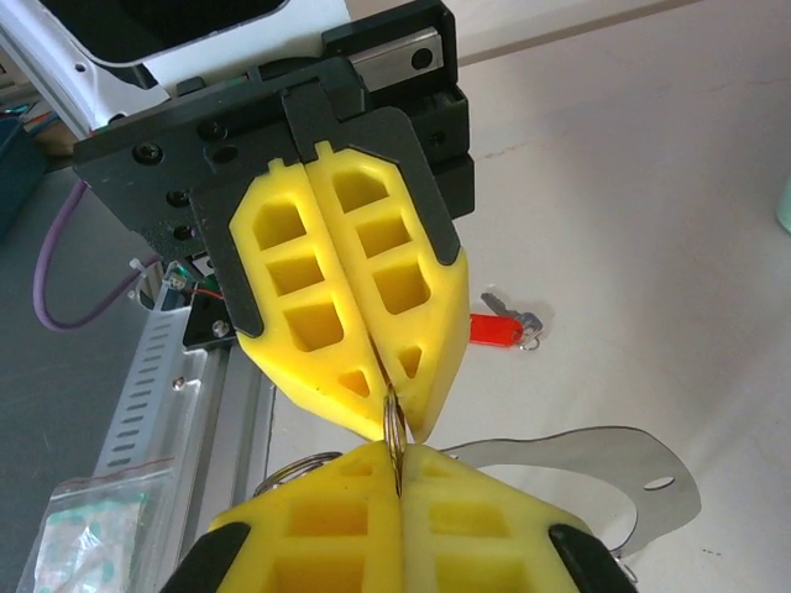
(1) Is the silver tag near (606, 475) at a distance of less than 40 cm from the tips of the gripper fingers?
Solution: yes
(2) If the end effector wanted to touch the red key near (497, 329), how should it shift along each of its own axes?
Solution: right by 6.6 cm, down by 9.2 cm, forward by 21.0 cm
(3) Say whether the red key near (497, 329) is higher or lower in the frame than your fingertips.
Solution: higher
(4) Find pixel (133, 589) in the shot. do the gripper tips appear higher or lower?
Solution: higher
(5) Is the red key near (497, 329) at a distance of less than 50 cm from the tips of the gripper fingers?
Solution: yes
